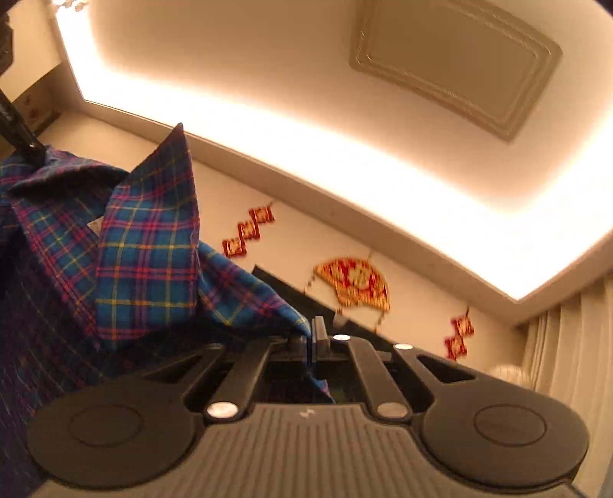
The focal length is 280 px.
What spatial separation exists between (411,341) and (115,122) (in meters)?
4.037

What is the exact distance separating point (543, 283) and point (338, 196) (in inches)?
71.98

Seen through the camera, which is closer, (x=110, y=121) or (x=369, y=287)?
(x=369, y=287)

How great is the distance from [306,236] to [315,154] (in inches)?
26.15

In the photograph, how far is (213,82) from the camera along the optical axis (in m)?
1.952

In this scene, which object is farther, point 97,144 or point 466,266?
point 97,144

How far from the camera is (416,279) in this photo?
2280 mm

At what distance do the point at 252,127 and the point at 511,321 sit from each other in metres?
2.835

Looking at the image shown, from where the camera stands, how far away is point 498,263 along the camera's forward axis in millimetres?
1936

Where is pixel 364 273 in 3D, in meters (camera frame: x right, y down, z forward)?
(0.452, 0.106, 2.246)

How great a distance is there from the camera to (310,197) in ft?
7.573

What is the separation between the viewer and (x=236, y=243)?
88.16 inches

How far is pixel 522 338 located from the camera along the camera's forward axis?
210.3 centimetres

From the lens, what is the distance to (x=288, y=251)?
89.13 inches

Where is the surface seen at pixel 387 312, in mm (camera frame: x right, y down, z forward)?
(610, 397, 2105)

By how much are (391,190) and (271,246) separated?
3.369 ft

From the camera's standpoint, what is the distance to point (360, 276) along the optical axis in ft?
7.339

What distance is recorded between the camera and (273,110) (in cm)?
195.1

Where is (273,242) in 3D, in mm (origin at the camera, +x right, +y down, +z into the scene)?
(-270, -144, 2284)

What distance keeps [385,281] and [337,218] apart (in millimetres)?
640

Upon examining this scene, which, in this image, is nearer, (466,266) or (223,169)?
(466,266)
